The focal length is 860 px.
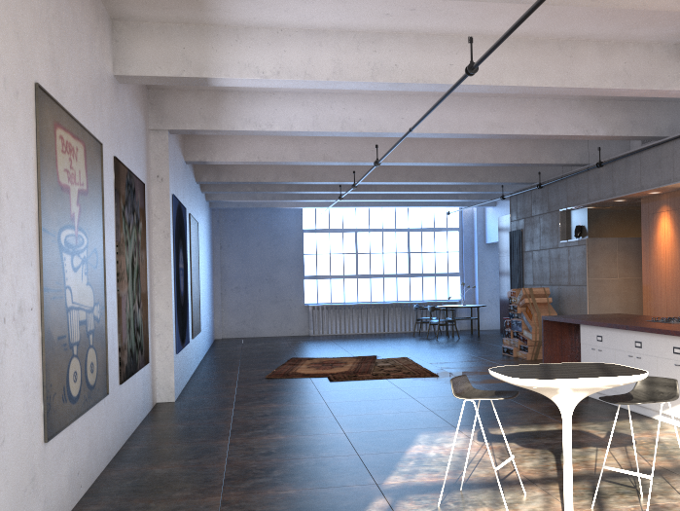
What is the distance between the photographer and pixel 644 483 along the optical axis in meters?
5.90

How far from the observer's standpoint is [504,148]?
1471cm

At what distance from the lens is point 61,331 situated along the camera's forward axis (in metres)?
5.80

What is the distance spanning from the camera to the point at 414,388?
461 inches

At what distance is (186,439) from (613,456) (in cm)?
407

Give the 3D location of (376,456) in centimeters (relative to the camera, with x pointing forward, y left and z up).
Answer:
(728, -31, -171)

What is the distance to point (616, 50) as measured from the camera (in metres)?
8.92

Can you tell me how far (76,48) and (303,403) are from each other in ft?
17.9

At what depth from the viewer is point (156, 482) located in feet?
21.9

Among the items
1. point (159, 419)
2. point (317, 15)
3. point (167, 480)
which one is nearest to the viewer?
point (167, 480)

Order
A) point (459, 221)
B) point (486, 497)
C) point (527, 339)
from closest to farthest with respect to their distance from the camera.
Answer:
point (486, 497), point (527, 339), point (459, 221)

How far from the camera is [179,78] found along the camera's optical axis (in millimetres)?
8539

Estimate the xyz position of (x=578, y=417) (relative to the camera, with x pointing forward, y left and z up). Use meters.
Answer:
(8.84, -2.51, -1.71)

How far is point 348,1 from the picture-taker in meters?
7.76

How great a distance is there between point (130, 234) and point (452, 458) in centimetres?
425

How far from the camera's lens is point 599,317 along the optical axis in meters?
10.6

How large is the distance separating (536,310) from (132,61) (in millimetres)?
9098

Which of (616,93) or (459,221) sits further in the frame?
(459,221)

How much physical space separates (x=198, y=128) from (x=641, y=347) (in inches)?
242

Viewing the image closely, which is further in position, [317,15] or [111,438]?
[317,15]

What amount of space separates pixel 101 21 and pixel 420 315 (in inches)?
698

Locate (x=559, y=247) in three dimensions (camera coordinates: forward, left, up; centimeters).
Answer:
(1564, -406, 15)

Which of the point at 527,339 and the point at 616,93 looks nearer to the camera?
the point at 616,93
